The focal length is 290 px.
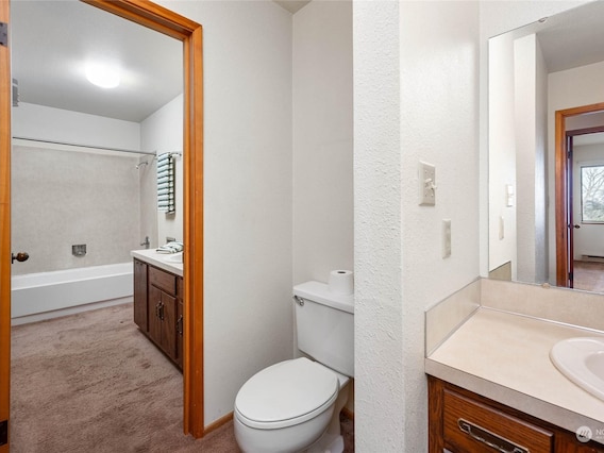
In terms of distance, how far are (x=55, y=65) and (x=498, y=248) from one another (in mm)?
3620

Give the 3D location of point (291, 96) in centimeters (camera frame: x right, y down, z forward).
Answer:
(-6, -85, 193)

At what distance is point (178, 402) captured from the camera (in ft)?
6.09

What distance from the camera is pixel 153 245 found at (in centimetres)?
395

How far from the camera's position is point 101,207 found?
4091 millimetres

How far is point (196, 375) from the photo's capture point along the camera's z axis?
1.51 metres

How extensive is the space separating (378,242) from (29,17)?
2.73 m

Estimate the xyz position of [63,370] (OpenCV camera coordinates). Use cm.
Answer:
(-179, 108, 229)

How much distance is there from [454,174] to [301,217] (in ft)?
3.52

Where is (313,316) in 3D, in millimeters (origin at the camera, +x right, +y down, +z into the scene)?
(65, 485, 1583)

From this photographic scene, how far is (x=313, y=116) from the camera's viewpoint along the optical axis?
180 centimetres

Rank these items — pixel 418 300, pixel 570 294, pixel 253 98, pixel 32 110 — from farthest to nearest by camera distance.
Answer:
pixel 32 110 > pixel 253 98 > pixel 570 294 > pixel 418 300

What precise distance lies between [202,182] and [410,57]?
112 cm

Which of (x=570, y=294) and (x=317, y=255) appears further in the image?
(x=317, y=255)

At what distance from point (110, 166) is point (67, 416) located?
131 inches

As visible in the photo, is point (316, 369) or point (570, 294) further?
point (316, 369)

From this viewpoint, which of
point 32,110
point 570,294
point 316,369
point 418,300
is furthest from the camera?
point 32,110

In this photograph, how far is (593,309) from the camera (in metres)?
0.94

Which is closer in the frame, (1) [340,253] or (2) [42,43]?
(1) [340,253]

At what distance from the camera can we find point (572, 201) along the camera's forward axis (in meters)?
1.08

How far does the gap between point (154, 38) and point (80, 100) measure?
1.87 meters

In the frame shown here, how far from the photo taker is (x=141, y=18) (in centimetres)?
136

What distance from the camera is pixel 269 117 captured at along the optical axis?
1.80 meters
